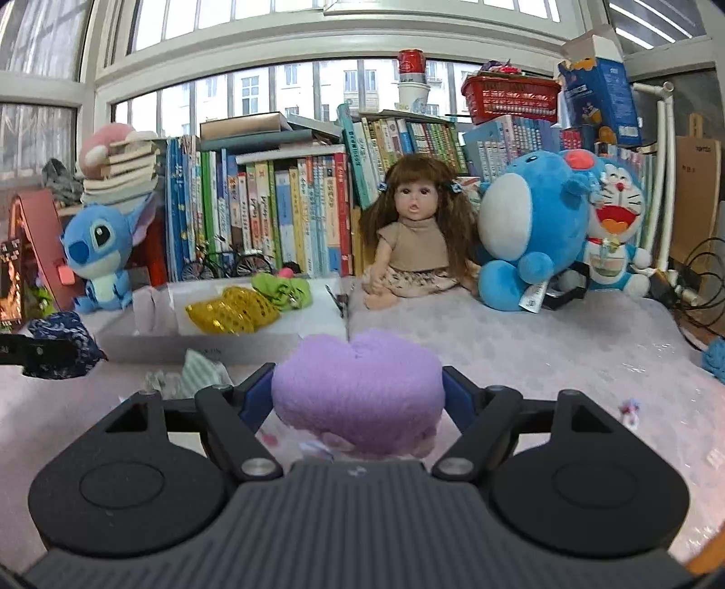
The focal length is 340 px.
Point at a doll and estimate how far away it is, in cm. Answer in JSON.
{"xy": [419, 224], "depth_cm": 50.6}
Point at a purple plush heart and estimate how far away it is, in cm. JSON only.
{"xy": [374, 393], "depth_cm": 12.0}
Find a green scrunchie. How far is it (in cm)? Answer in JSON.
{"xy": [285, 293], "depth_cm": 44.7}
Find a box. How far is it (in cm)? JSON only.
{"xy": [597, 90], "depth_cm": 50.0}
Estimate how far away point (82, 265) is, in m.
0.420
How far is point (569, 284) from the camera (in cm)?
43.4
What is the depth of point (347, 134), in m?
0.579
